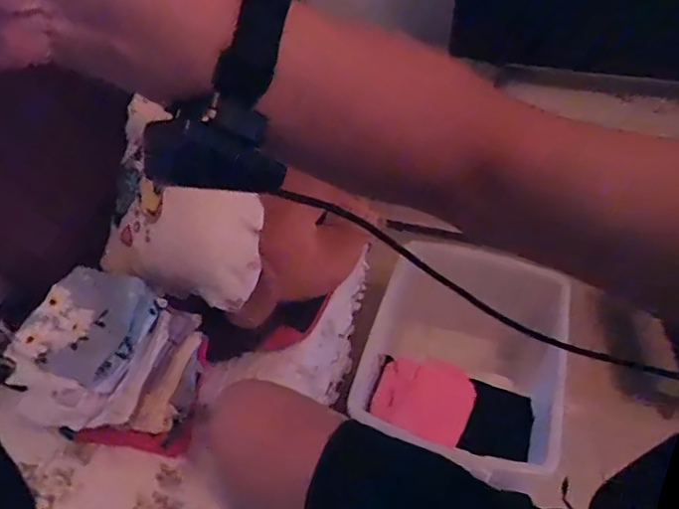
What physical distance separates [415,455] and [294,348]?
335 mm

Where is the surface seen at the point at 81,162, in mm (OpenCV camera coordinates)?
(-353, -126, 770)

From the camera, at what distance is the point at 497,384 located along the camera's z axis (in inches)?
47.92

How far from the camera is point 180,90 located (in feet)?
0.923

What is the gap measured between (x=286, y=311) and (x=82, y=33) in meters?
0.714

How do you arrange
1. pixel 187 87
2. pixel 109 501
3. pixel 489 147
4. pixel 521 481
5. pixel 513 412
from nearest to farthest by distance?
1. pixel 187 87
2. pixel 489 147
3. pixel 109 501
4. pixel 521 481
5. pixel 513 412

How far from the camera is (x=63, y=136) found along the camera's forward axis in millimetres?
745

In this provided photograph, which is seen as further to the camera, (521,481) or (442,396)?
(442,396)

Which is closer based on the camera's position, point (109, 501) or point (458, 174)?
point (458, 174)

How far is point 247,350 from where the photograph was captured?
2.969ft

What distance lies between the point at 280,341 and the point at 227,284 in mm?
179

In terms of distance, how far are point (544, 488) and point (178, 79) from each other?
85.7 cm

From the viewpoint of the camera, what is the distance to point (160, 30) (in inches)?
10.66

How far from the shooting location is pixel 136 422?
75.6 centimetres

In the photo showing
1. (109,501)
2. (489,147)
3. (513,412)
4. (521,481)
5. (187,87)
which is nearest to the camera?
(187,87)

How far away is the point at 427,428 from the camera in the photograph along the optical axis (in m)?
1.175

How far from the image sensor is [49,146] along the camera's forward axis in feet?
2.475

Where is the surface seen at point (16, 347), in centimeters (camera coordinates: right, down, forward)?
(-44.6, 12.8, 77.7)

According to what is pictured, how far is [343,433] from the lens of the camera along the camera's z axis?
0.639m

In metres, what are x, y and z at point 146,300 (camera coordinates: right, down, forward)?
(-0.267, 0.064, 0.781)

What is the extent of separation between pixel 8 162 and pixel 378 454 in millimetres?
619

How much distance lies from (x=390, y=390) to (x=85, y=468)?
625 mm
